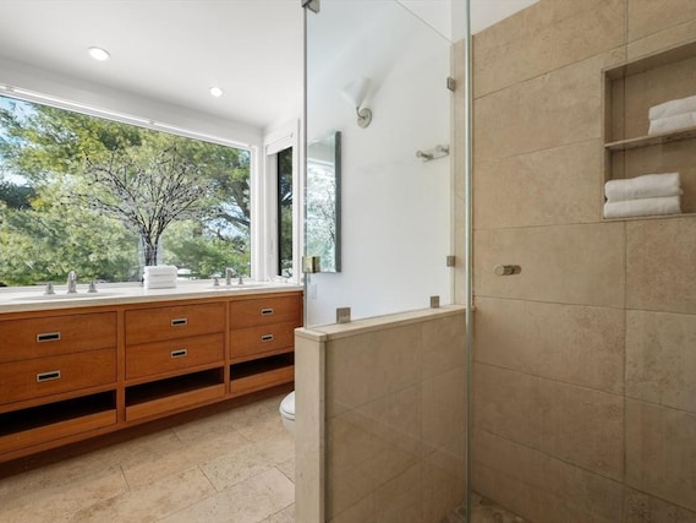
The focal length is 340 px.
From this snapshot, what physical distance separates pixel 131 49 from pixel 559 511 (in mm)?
3299

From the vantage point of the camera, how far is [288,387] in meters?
2.86

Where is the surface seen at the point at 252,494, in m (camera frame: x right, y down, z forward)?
(-0.44, 1.08, 1.60)

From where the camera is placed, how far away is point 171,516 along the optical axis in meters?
1.47

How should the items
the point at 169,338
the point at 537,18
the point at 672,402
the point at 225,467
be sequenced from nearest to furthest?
the point at 672,402, the point at 537,18, the point at 225,467, the point at 169,338

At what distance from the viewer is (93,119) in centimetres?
261

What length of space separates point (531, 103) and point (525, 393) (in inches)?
47.6

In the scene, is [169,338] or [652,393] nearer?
[652,393]

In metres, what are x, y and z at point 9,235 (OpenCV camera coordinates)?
(-2.19, -0.17, 2.31)

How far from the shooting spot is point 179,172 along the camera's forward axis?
2960mm

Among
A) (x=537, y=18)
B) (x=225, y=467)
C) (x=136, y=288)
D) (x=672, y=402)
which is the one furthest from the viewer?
(x=136, y=288)

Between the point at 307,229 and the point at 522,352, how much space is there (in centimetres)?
104

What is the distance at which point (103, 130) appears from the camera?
2.64m

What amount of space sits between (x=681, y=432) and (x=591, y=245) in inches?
26.0

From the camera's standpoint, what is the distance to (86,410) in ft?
6.57

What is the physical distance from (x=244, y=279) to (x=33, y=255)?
4.77 ft

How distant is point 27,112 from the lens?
238cm

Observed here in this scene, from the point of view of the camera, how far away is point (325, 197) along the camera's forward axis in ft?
4.97

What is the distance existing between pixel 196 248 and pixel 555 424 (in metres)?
2.84

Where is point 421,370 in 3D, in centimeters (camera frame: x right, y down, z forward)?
(30, 44, 135)

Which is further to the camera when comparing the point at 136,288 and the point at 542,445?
the point at 136,288

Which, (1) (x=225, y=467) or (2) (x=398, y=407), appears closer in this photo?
(2) (x=398, y=407)

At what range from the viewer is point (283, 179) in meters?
3.30
